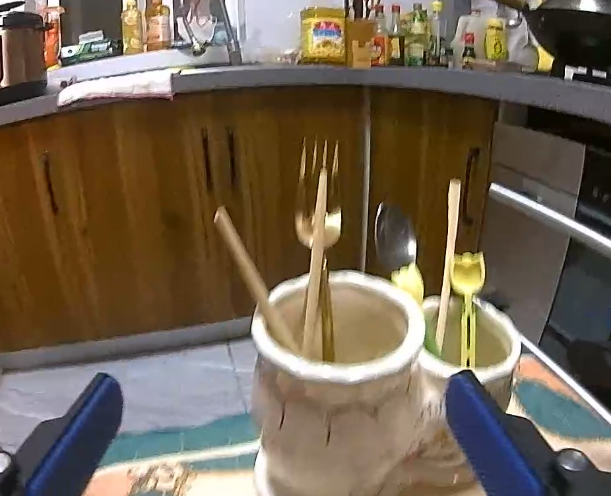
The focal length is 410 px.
Query: By what amount is the spot at (186, 313) deeper than the spot at (327, 483)? A rough figure will do.
Result: 0.93m.
Query: How far away from the viewer does the spot at (359, 446) sit? A rough figure will do.
Result: 0.18m.
Query: How far from the camera would you say the spot at (189, 223) is? A rough figure will do.
Result: 1.02m.
Query: Check: the spot at (497, 447) nearer than 0.035m to camera?
Result: No.
Query: Find the distance between the spot at (359, 446) and the spot at (144, 444). A rough figure will do.
Result: 0.20m.
Query: Would the spot at (144, 444) be farther from the viewpoint than the spot at (119, 334)?
Result: No.
